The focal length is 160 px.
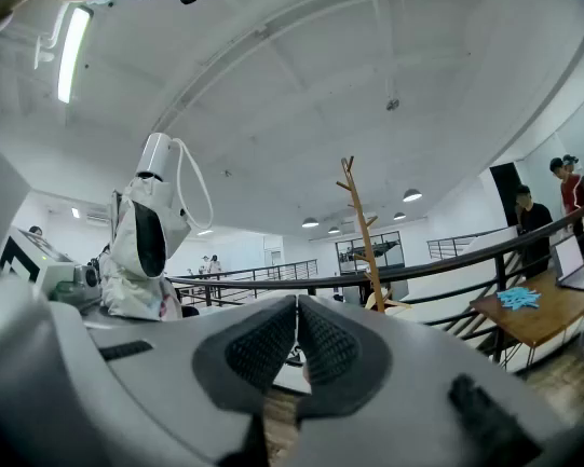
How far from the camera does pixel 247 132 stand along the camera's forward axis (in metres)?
2.81

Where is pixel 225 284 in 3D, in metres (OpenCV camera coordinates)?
(-0.772, 0.597, 1.803)

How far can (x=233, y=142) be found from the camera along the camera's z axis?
303.8 centimetres

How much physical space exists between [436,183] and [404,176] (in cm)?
172.8

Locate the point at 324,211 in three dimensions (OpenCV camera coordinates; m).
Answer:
(1.360, -0.896, 6.690)

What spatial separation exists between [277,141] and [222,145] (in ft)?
3.94

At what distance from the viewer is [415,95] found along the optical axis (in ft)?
6.12

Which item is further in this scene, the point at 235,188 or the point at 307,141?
the point at 235,188

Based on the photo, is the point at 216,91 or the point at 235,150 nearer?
the point at 216,91

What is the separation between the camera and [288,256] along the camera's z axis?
7053mm

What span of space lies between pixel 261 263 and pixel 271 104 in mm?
5707

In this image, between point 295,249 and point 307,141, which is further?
point 295,249

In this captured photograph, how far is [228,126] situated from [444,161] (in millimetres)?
5837

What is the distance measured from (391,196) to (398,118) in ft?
12.35

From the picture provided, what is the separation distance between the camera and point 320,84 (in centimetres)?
193.4

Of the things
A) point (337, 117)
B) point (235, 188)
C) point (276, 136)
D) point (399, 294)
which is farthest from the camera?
point (399, 294)

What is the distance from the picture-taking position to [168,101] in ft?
5.43

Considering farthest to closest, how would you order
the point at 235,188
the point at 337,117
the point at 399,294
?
the point at 399,294
the point at 235,188
the point at 337,117

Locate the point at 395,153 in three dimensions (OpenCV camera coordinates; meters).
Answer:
(2.671, -2.002, 3.433)

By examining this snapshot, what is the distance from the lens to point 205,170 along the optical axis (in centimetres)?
375.0

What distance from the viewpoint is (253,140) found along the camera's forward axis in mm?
3062

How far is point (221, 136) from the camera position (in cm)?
281.4

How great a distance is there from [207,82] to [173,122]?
1.03 metres
